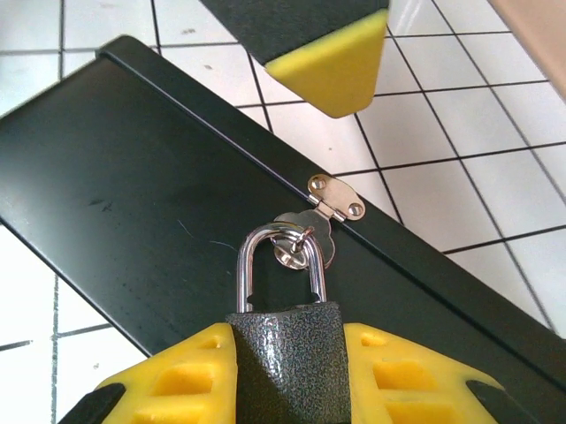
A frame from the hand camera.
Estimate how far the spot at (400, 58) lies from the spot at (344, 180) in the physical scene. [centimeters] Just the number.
21.4
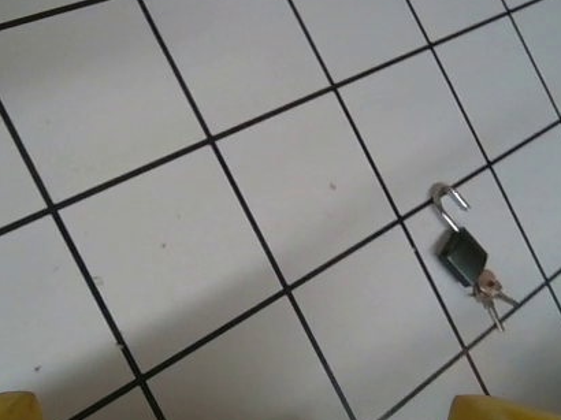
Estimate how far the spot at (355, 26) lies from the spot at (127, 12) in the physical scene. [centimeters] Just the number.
16.1
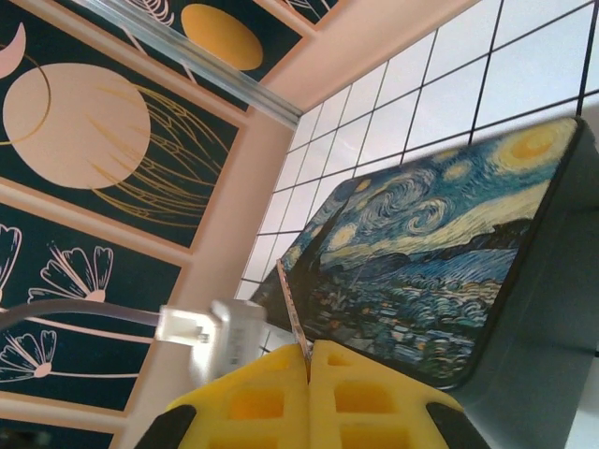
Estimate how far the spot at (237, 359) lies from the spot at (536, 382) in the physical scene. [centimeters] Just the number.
15.8
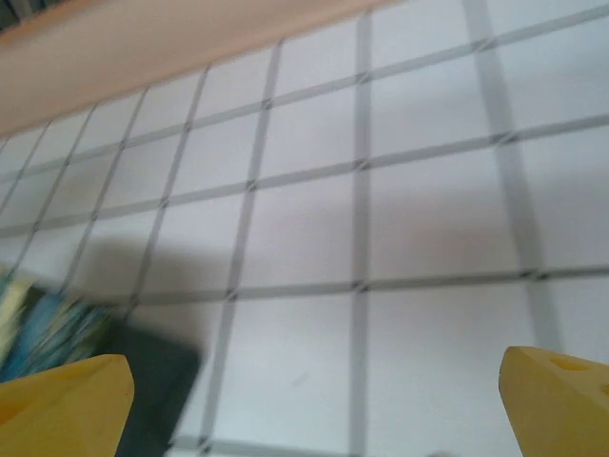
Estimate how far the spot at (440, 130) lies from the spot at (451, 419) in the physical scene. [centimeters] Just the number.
19.5
